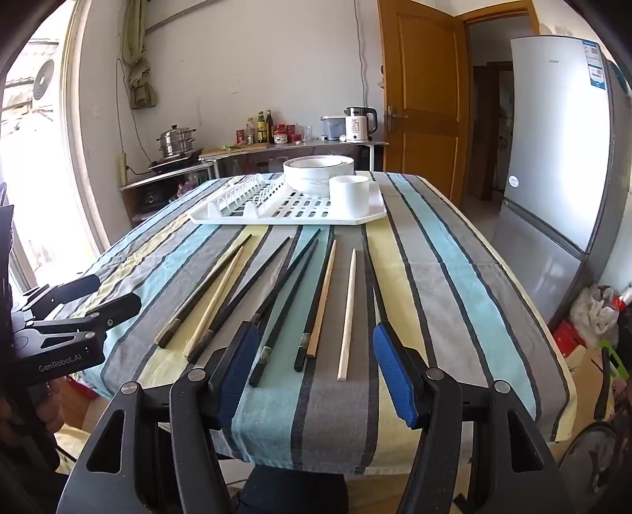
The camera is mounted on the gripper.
In the real world, how wide is the white cup near [347, 189]?
Answer: 0.064 m
Find the distance between the pale wooden chopstick near [343, 365] and the camera.
Answer: 0.182 m
Please report the distance between the lens and the white bowl near [308, 175].
Answer: 0.456 m
Find the distance between the kettle near [356, 122] and the camera.
Answer: 1.311 m
